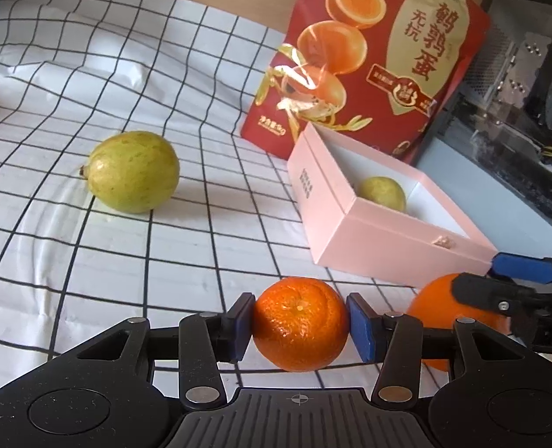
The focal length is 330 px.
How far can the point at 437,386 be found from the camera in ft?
0.635

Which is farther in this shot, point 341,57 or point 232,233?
point 341,57

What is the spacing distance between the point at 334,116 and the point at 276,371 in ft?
1.101

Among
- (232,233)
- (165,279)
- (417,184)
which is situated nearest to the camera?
(165,279)

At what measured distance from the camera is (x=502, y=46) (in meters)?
0.358

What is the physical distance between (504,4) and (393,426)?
23.06 inches

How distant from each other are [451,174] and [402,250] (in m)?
0.249

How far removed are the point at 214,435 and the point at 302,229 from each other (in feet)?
0.865

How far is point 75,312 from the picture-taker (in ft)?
0.471

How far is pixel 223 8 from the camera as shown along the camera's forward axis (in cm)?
39.0

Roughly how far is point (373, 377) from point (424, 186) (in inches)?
13.13

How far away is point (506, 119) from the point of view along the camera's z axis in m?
0.382

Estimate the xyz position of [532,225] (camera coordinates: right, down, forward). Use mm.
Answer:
(304, 3, 303)

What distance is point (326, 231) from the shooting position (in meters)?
0.262

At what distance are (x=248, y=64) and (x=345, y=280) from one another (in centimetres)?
35.0

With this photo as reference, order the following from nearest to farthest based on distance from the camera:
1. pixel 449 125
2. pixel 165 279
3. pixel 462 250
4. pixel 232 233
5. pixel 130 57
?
pixel 165 279
pixel 232 233
pixel 462 250
pixel 130 57
pixel 449 125

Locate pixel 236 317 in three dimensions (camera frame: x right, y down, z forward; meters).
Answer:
(-0.014, 0.033, 0.112)

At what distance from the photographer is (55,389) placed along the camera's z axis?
0.054 m

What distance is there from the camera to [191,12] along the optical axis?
0.381 metres

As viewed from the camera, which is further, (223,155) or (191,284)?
(223,155)

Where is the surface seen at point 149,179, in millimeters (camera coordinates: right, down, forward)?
(-84, -29, 205)

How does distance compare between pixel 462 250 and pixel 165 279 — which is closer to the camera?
pixel 165 279

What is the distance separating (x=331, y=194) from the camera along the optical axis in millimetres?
270
